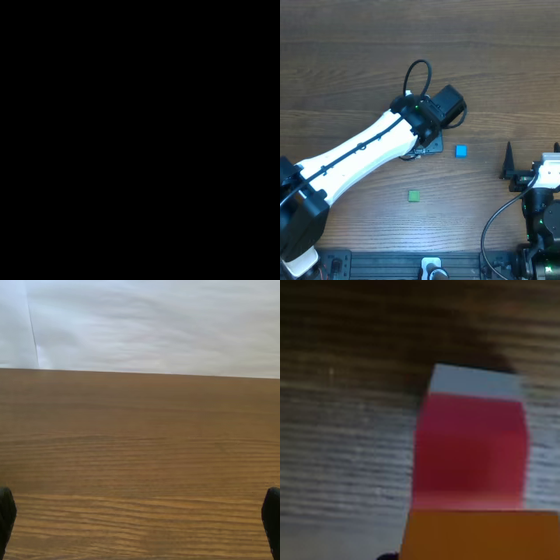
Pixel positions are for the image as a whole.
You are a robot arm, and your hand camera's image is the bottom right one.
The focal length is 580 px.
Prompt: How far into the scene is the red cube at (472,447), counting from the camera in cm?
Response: approximately 13 cm

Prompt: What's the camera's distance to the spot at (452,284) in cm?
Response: approximately 17 cm

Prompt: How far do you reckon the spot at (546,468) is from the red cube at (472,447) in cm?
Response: approximately 6 cm

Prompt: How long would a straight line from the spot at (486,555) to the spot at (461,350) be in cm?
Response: approximately 9 cm

